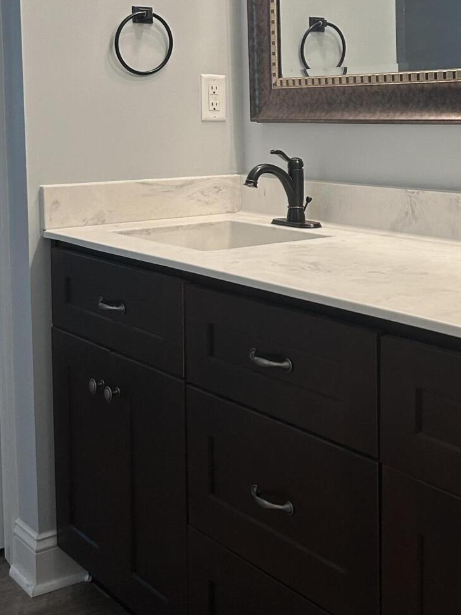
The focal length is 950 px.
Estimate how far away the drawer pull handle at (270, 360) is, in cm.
151.6
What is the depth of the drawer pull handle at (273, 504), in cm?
155.7
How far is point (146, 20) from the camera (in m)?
2.295
